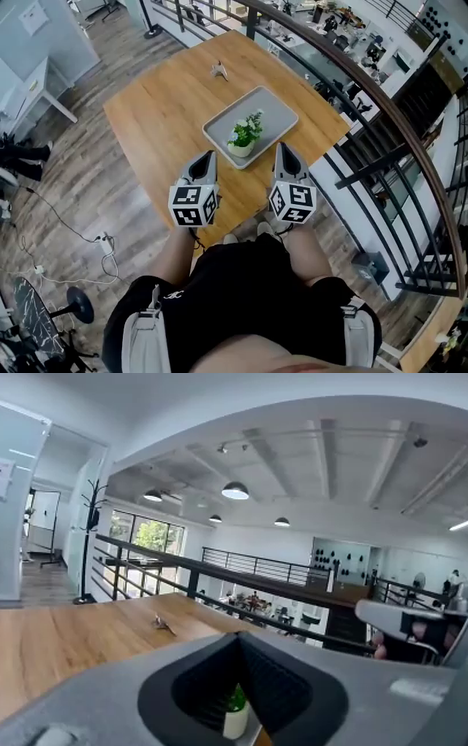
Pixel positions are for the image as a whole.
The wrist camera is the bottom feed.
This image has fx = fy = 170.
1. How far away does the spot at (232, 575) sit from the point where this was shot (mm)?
The spot at (232, 575) lies at roughly 1082 millimeters from the camera.
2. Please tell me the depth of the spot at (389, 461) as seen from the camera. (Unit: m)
Looking through the camera, the spot at (389, 461) is about 2.535 meters away.
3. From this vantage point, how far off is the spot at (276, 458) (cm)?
Measured from the camera, the spot at (276, 458) is 399.5 centimeters away.
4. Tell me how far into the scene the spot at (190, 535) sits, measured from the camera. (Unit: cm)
The spot at (190, 535) lies at roughly 714.0 centimeters from the camera.
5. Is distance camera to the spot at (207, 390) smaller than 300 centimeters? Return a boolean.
true
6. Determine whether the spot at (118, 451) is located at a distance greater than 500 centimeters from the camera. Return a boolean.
false
